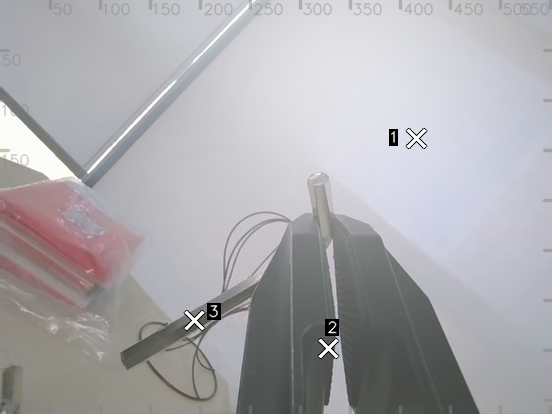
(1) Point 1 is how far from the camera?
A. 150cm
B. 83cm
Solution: B.
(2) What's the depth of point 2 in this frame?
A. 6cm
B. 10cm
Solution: A.
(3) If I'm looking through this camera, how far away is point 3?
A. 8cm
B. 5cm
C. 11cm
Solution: C.
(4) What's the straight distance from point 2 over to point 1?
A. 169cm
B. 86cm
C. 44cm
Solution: B.
